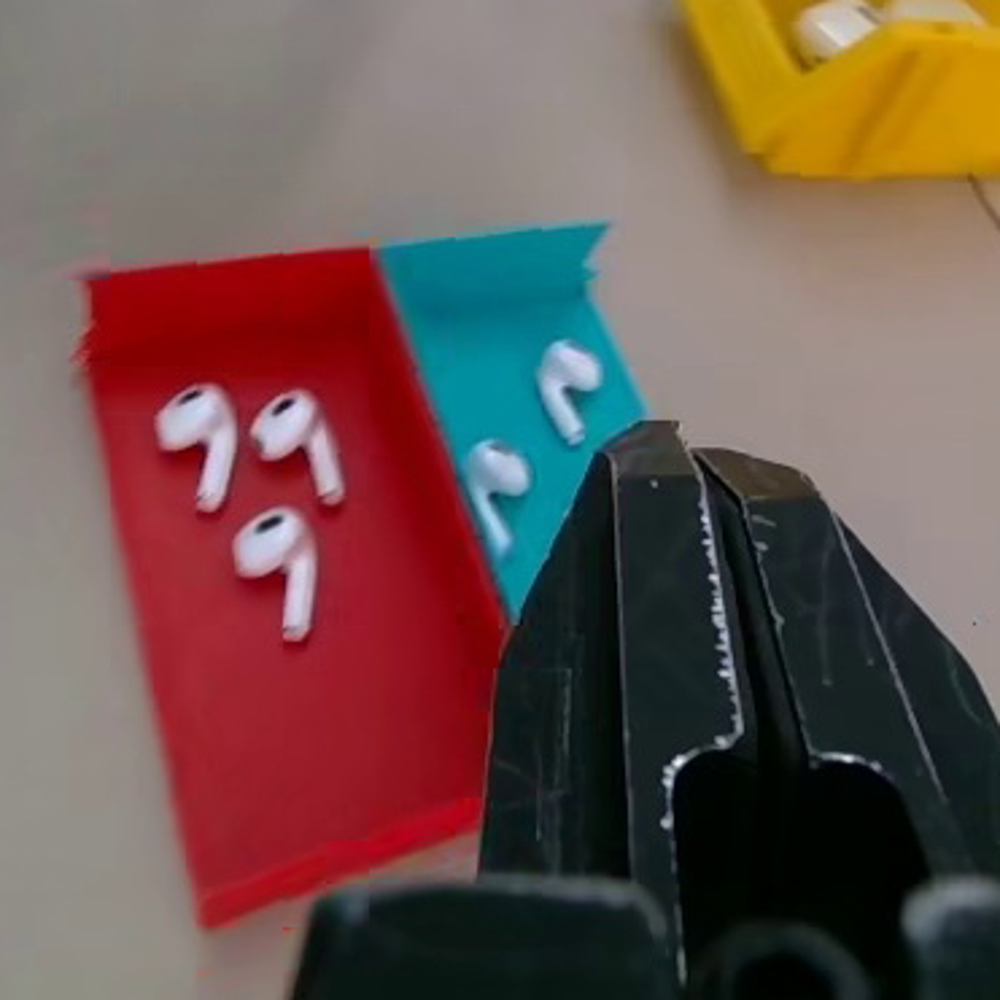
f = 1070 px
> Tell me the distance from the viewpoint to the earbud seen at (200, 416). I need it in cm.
26.7 centimetres
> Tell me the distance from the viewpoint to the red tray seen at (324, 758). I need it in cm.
23.8 centimetres
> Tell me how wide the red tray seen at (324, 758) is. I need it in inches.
3.1 inches
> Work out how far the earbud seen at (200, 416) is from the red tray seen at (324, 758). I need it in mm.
90 millimetres
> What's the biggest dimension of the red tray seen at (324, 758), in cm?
14.8 centimetres
